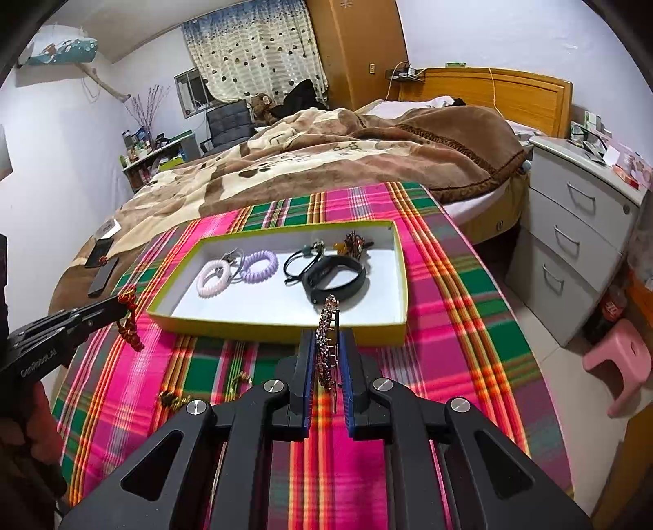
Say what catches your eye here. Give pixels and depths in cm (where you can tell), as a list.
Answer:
- smooth black band [335,277]
- lilac coil tie [258,266]
- ring [240,378]
- thin black elastic [299,261]: 30.8 cm
- flat beaded brooch [327,325]: 12.3 cm
- plaid cloth [457,346]: 18.6 cm

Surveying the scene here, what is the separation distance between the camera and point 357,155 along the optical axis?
2.636 ft

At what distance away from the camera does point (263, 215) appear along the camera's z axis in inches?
17.13

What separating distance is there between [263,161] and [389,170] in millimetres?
557

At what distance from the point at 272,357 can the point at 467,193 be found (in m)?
0.629

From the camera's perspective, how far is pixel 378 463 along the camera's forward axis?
0.131m

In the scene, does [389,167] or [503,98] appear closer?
[389,167]

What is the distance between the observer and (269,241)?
33.0cm

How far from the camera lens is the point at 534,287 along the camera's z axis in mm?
659

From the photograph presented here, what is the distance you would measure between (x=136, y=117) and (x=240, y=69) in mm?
1243

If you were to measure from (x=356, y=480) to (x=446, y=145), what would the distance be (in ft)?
2.916

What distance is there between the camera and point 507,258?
809 mm

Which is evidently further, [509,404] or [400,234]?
[400,234]

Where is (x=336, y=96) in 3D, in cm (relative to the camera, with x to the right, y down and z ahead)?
(11.2, -165.6, 192.4)

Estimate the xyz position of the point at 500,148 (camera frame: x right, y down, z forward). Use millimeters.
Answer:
(529, -378, 550)

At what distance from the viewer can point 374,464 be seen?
5.13 inches

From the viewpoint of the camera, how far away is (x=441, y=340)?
0.194 meters

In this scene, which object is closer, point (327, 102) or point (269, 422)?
point (269, 422)
